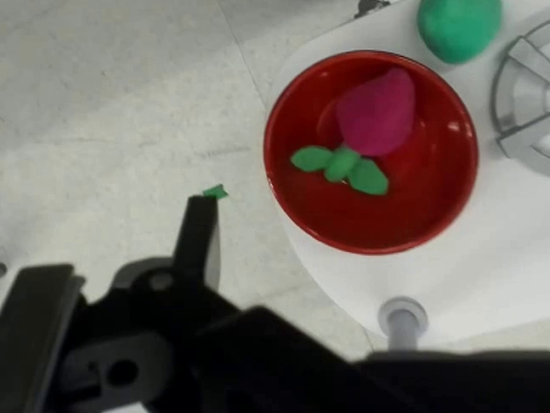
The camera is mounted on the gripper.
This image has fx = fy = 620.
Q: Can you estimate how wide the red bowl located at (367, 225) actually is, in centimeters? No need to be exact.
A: I'd say 16 centimeters.
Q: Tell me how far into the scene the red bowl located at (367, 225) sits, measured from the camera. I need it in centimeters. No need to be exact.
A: Somewhere near 50 centimeters.
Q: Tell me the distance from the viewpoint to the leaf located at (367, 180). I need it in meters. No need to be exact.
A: Looks like 0.51 meters.
